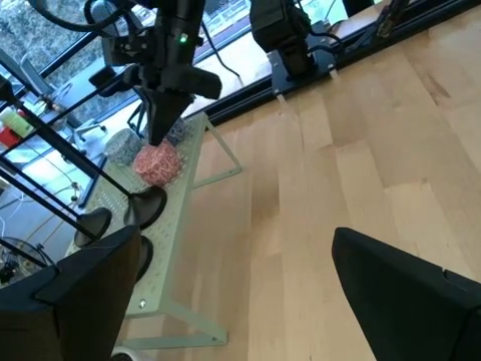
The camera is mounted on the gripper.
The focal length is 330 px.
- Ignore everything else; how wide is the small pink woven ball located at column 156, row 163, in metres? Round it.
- That'd be about 0.06m.
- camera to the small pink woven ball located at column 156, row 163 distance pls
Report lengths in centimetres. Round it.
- About 42cm from the camera.
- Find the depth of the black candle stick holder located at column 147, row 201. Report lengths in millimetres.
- I'd estimate 420mm.
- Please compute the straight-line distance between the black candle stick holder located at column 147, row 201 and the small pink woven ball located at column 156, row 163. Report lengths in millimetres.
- 49mm or so.
